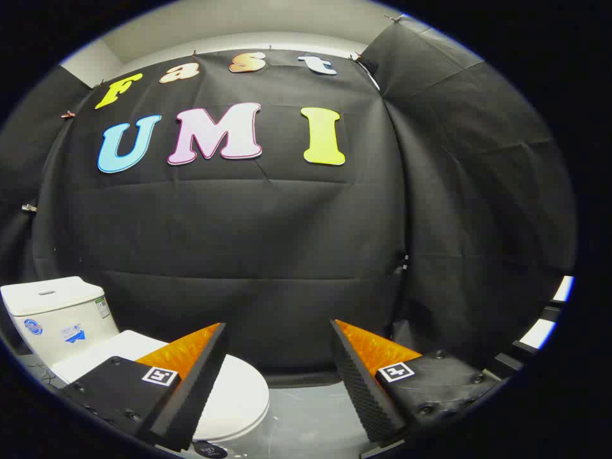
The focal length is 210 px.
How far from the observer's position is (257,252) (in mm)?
675

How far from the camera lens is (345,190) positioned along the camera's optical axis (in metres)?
0.759

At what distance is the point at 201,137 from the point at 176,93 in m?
0.408

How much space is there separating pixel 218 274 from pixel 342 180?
58.7 centimetres

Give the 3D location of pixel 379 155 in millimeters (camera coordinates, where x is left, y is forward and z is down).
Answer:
(-316, 790, -352)

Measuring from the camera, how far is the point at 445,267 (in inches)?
23.29

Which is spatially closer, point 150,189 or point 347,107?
point 150,189

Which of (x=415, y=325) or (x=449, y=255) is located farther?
(x=415, y=325)

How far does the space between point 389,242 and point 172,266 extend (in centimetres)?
80.5

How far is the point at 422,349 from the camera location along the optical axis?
588 mm

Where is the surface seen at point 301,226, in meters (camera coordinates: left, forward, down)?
(0.016, 0.714, -0.012)

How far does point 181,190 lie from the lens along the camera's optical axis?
2.095 ft

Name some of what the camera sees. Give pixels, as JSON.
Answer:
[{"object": "toilet", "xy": [63, 319]}]

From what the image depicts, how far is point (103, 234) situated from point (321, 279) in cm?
88.4

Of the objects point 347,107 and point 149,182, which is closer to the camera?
point 149,182

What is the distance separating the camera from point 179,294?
0.595 metres

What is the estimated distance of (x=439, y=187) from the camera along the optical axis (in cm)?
63.8

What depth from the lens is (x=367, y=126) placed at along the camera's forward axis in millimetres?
801
